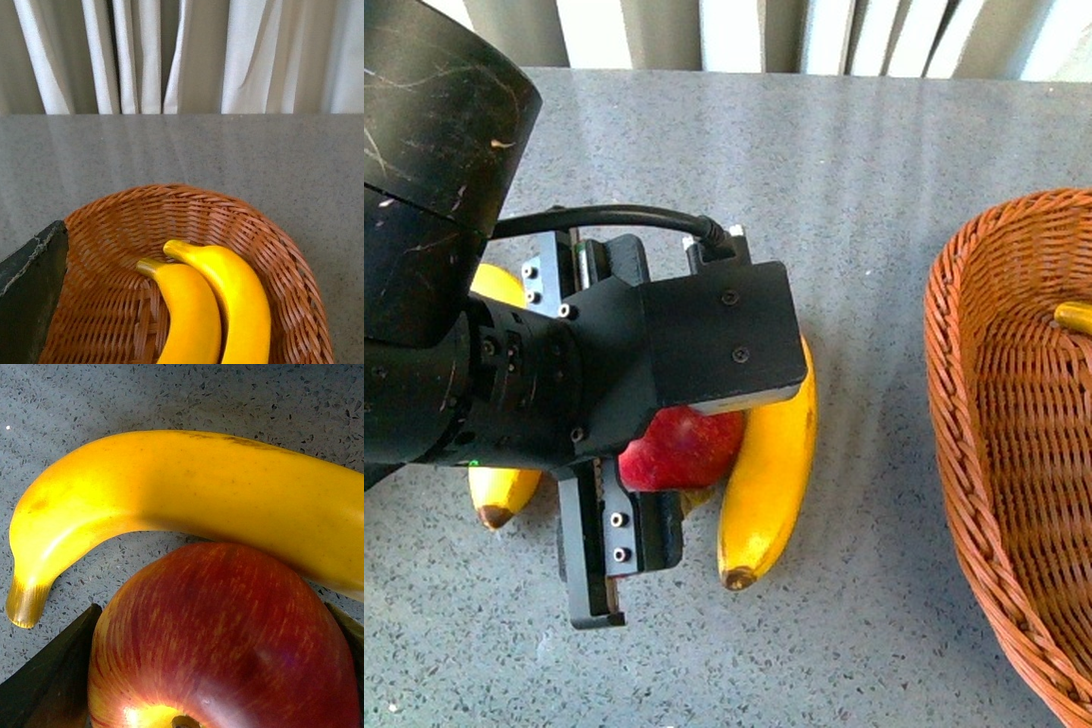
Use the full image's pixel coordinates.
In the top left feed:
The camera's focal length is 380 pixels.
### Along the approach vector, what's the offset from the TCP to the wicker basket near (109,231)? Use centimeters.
19.9 cm.

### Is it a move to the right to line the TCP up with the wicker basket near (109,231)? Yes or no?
No.

